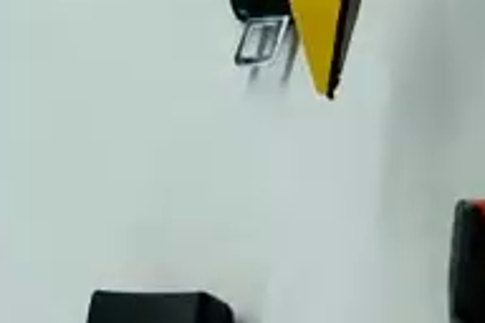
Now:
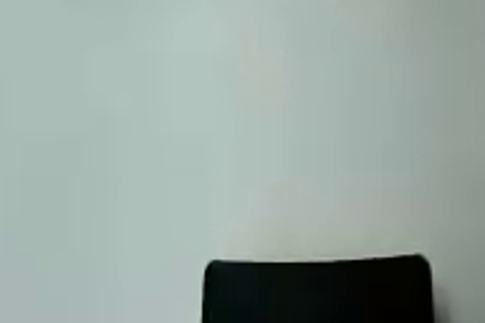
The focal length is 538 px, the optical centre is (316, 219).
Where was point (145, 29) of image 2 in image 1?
[148, 104]
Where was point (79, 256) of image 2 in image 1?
[71, 246]
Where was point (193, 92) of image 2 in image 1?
[165, 153]
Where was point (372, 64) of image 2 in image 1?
[281, 150]
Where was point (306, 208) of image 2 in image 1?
[210, 240]
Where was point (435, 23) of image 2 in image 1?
[335, 124]
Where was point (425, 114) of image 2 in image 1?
[305, 189]
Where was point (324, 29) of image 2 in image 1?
[258, 121]
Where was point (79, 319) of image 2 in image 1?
[61, 285]
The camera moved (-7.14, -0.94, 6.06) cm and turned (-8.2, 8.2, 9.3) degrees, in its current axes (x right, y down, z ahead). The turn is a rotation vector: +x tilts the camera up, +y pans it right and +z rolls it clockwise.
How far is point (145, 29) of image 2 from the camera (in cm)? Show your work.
In image 1: (148, 104)
Lens distortion: too large to triangulate
Estimated depth ≈ 17.2 cm
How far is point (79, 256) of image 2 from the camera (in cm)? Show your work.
In image 1: (71, 246)
Lens distortion: too large to triangulate
Estimated depth ≈ 15.0 cm
